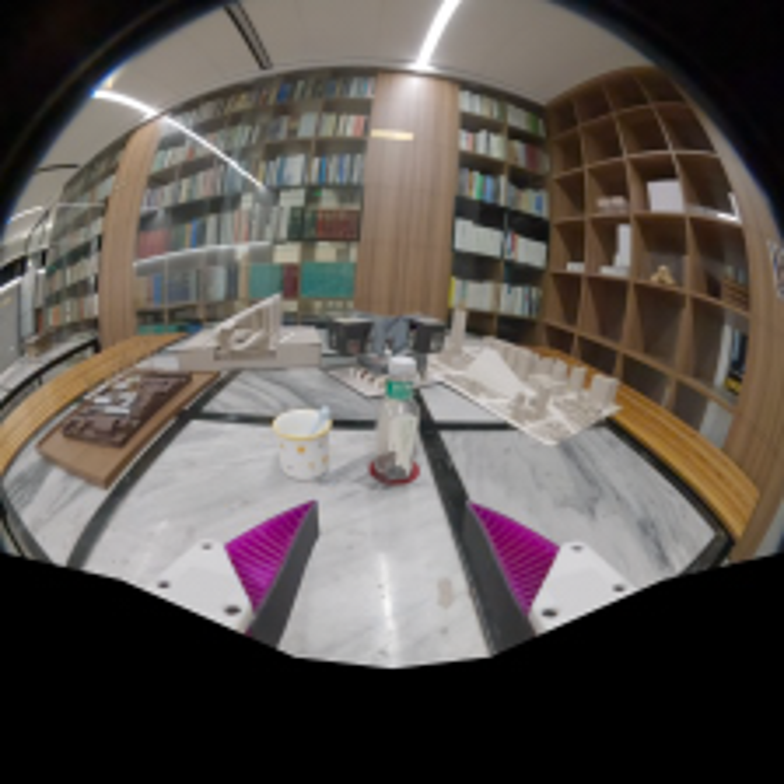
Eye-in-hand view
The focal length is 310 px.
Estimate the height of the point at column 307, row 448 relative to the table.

0.07 m

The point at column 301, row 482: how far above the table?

0.00 m

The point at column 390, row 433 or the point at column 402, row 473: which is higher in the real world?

The point at column 390, row 433

